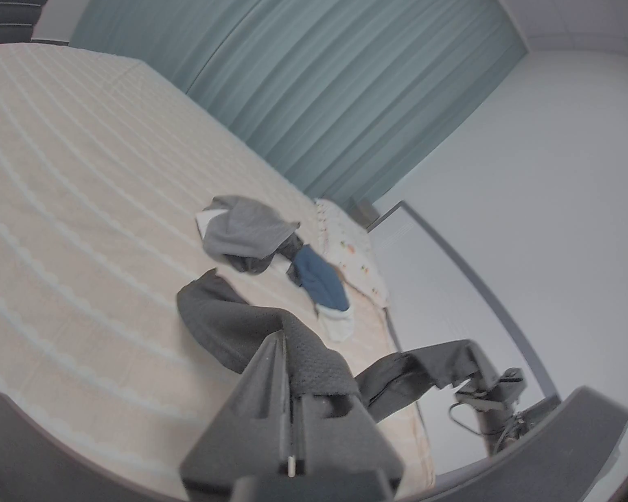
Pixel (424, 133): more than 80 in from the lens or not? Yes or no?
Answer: No
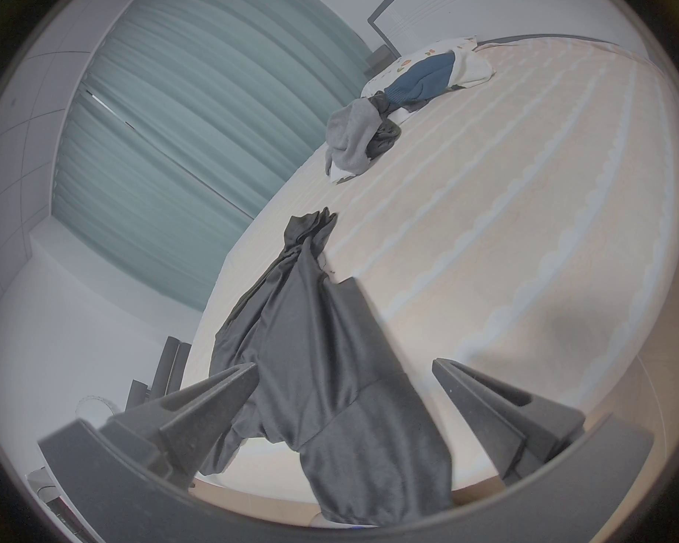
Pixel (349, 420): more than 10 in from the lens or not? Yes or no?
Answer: No
